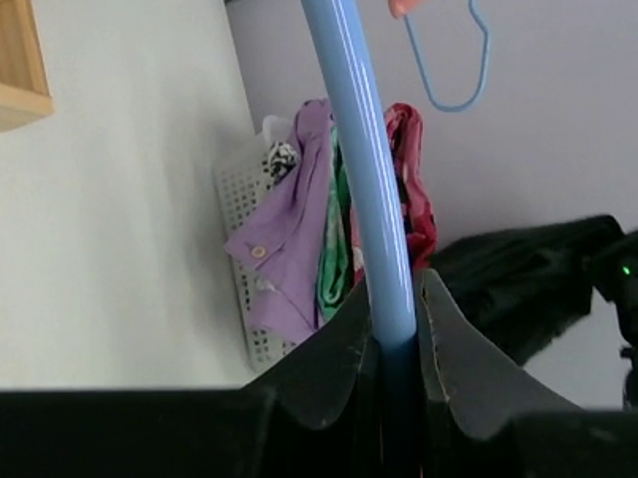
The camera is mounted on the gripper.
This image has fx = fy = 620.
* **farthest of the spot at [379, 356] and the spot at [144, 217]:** spot at [144, 217]
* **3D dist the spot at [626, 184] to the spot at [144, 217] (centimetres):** 64.5
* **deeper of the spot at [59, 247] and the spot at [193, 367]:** spot at [193, 367]
